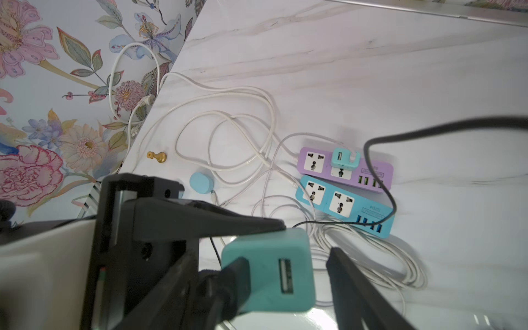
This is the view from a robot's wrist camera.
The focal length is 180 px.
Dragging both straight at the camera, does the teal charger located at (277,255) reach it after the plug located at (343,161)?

no

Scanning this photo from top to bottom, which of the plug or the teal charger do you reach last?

the teal charger

